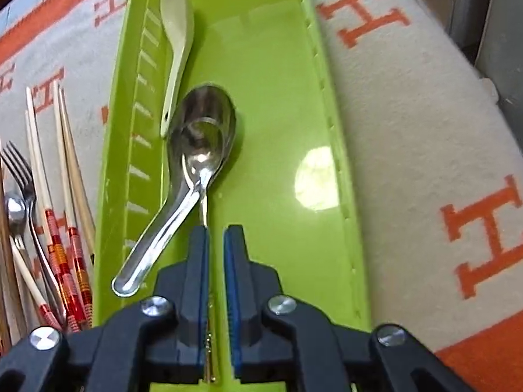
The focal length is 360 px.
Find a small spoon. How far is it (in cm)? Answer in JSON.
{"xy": [204, 170], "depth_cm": 19.2}
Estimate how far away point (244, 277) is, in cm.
9.1
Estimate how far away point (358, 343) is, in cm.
6.8
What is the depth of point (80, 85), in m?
0.292
